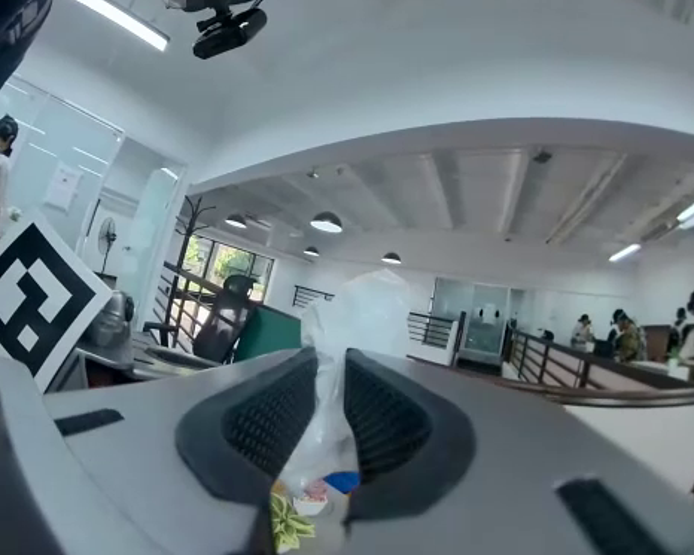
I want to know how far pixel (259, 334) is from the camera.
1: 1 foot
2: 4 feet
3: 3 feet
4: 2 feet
2: 4 feet
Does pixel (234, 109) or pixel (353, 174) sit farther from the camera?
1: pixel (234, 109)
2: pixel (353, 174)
2: pixel (353, 174)
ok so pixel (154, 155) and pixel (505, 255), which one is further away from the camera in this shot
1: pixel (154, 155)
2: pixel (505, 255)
2: pixel (505, 255)
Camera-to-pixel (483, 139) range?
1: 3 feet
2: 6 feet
1: 3 feet
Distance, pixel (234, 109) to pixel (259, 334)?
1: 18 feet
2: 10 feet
2: 10 feet
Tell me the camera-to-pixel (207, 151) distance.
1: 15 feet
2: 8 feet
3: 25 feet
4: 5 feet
2: 8 feet
